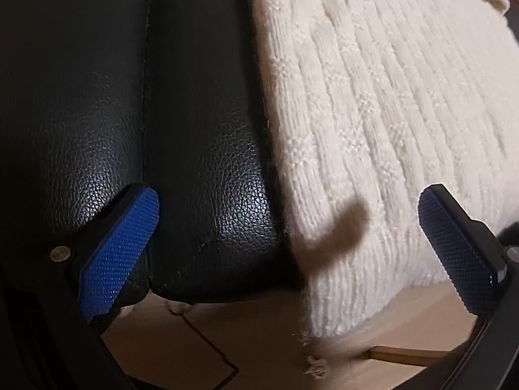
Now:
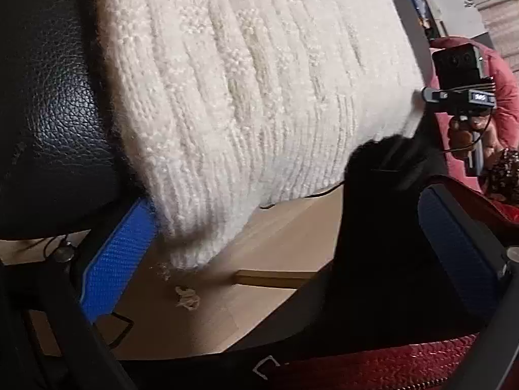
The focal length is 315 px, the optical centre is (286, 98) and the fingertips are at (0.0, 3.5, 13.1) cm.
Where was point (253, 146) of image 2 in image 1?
[399, 242]
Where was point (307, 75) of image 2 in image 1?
[452, 175]
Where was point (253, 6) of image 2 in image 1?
[403, 119]
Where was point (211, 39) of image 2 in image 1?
[367, 155]
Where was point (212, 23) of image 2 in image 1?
[367, 141]
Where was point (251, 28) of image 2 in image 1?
[401, 141]
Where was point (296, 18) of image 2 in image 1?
[442, 122]
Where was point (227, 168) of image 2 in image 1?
[374, 261]
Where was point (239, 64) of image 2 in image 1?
[391, 175]
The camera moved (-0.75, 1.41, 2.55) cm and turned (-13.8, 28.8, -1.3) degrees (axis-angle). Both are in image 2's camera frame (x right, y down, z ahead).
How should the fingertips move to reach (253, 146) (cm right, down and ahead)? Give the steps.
Same point in image 1: (399, 242)
Lens distortion: too large to triangulate
Depth: about 12.2 cm
Right of the camera = (x - centre x) * depth / focal length = (253 - 286) * 12.2 / 315 = -1.3 cm
Down from the camera = (y - centre y) * depth / focal length = (146 - 98) * 12.2 / 315 = 1.9 cm
From the fingertips = (right, down, depth) - fingertips = (-1.3, 1.9, 12.2) - (0.0, 3.5, 13.1) = (-1.3, -1.6, -0.9) cm
Would the fingertips close on that exact spot? maybe
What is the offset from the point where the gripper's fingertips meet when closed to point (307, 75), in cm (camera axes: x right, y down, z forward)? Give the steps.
Same point in image 1: (452, 175)
Lens distortion: too large to triangulate
Depth: about 15.8 cm
Right of the camera = (x - centre x) * depth / focal length = (307 - 286) * 15.8 / 315 = 1.1 cm
Down from the camera = (y - centre y) * depth / focal length = (75 - 98) * 15.8 / 315 = -1.2 cm
From the fingertips = (right, down, depth) - fingertips = (1.1, -1.2, 15.8) - (0.0, 3.5, 13.1) = (1.1, -4.7, 2.7) cm
Would the fingertips close on that exact spot? no
